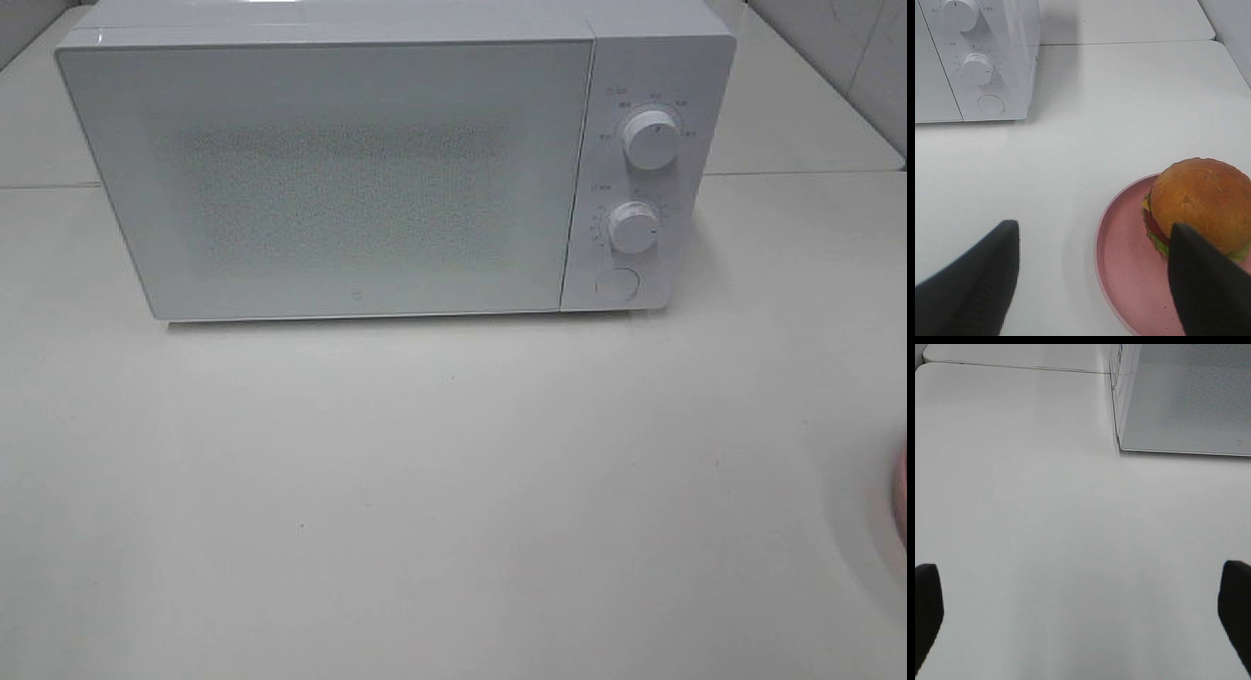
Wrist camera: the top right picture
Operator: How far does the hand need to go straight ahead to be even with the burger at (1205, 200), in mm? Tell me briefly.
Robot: The burger at (1205, 200): 169 mm.
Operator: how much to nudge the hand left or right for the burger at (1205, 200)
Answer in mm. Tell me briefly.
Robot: Close to 98 mm to the right.
